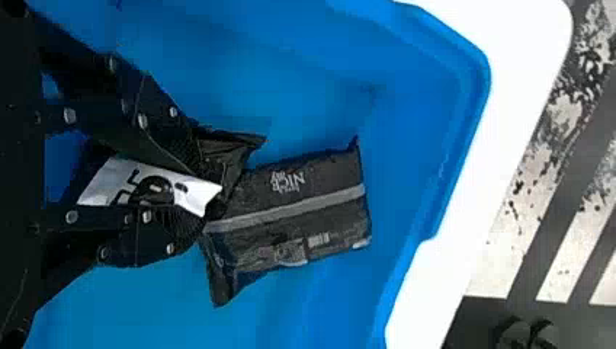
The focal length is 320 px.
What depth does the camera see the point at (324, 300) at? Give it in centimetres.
24.8cm
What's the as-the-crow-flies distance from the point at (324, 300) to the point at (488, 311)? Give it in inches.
79.1in
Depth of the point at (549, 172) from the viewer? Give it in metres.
1.679m
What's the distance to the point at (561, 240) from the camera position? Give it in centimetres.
192.1cm
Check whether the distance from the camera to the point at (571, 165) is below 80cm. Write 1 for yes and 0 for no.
0
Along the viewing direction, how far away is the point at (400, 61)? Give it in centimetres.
19.8cm
